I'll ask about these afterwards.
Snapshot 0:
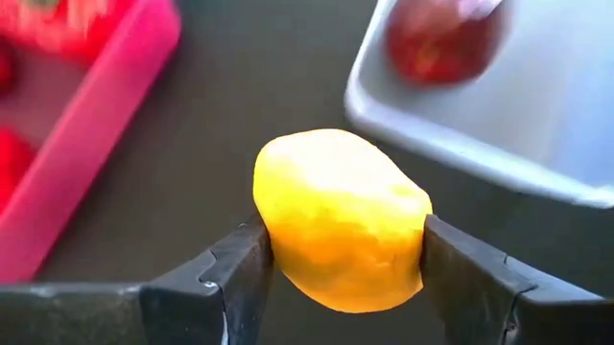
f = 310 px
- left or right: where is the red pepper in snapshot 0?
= left
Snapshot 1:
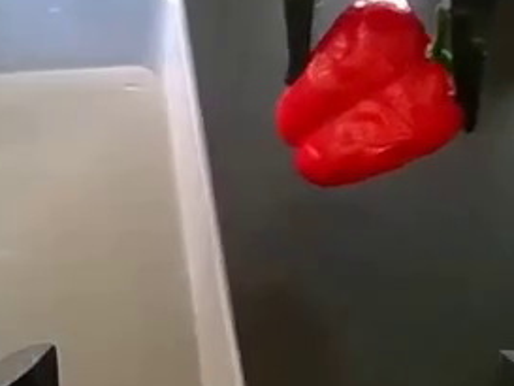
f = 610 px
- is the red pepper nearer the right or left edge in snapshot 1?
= right
